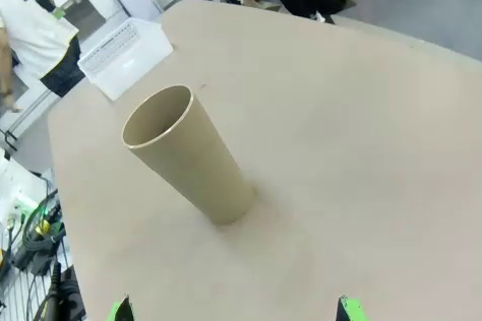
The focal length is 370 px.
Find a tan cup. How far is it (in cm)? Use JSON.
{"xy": [169, 132], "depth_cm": 31.9}
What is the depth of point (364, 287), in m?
0.323
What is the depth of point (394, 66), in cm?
46.9
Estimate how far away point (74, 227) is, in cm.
59.0
